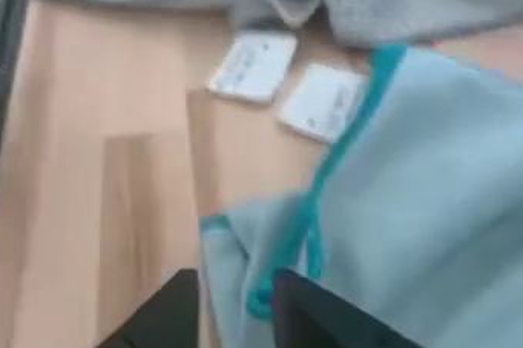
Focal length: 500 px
Q: how should the end effector move to reach the white card at pixel x=252, y=72, relative to itself
Report lengths in inches. Return JSON. Positive means left and up and forward.
A: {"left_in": -0.9, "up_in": 1.0, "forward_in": 6.9}
